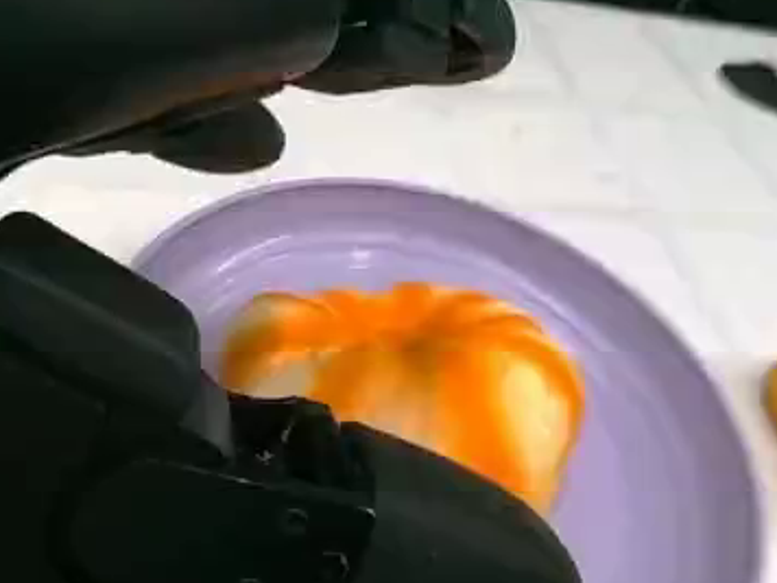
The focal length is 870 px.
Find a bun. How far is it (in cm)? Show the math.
Location: (415, 381)
Opposite edges: (253, 299), (577, 429)
Size in pixels = √((577 - 253)² + (429 - 299)²) = 349 px
Physical size ≈ 9.7 cm
Distance from the camera = focal length × physical size / size in pixels = 870 × 9.7 / 349 = 24.2 cm
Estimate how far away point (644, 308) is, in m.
0.299
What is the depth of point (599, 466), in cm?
27.3
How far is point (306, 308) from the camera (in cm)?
24.6
